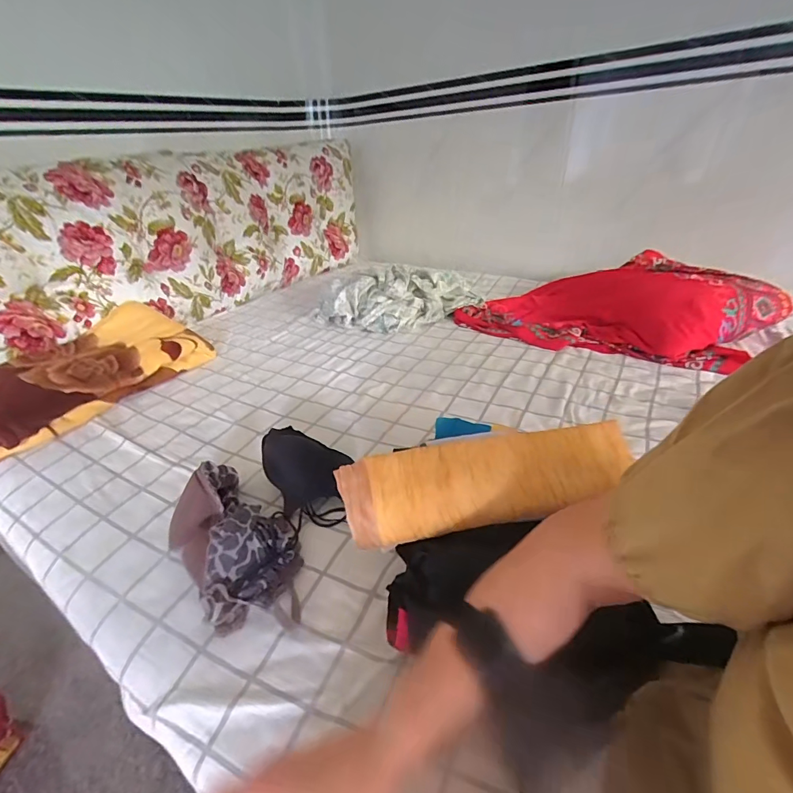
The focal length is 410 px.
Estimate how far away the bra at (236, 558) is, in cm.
52.5
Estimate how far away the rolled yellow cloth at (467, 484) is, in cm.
41.1
